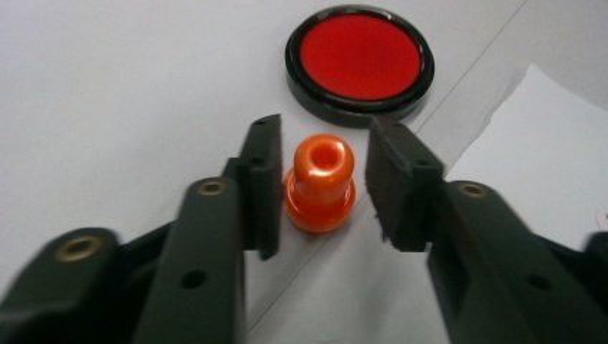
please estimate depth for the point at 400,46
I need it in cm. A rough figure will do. approximately 15 cm
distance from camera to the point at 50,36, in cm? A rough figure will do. approximately 16 cm
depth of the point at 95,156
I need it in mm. approximately 128 mm
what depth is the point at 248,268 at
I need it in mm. approximately 109 mm
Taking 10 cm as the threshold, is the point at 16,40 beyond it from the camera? yes
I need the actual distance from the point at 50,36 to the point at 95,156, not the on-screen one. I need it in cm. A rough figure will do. approximately 8 cm
